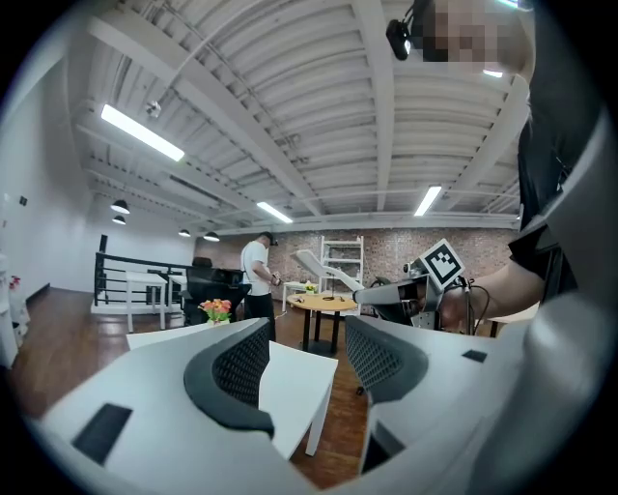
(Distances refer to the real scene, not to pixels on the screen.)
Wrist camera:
The Euclidean distance from the point at (210, 284) to the point at (379, 131) measures 2.50 m.
The photo places the point at (210, 284) at a depth of 1.13 m.
The distance between the lens and the point at (361, 161) is 2.23 m.
In this image, the depth of the point at (225, 129) is roughly 1.24 m.
Looking at the point at (267, 135) and the point at (340, 162), what sits nearer the lens is the point at (267, 135).
From the point at (267, 135) to the point at (340, 162) it is 1.28 m.
The distance between the lens and the point at (379, 131) is 1.43 m.
The point at (409, 228) and the point at (225, 129) are 4.44 m apart.
